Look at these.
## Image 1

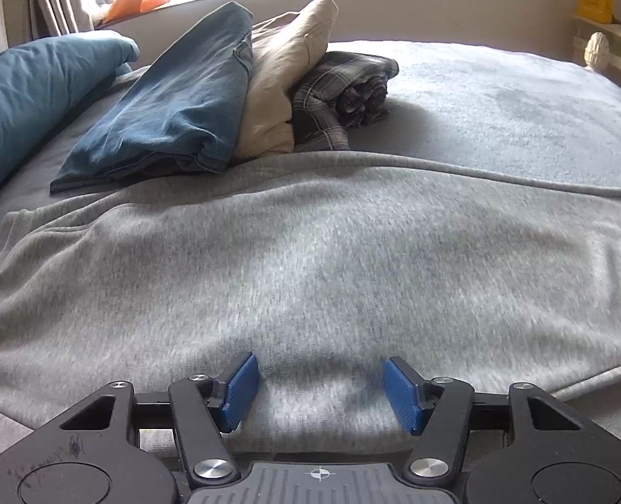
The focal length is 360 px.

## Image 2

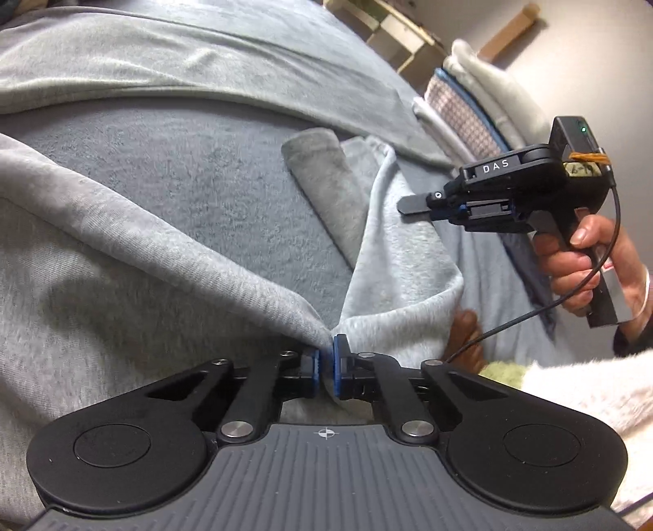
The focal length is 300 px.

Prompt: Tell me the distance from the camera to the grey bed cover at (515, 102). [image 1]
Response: 43.2 cm

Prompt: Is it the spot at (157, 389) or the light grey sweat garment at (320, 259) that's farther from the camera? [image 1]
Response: The light grey sweat garment at (320, 259)

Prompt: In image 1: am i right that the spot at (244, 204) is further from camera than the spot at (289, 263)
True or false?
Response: True

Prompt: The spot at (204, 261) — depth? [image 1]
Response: 21.9 cm

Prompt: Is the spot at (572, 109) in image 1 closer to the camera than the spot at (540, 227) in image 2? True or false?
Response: False

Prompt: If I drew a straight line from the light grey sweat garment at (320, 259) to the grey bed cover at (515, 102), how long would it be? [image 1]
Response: 42.9 cm

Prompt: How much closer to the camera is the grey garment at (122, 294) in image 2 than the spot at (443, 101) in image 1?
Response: 29.5 cm

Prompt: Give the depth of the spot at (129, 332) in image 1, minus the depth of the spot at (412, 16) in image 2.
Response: -121.1 cm

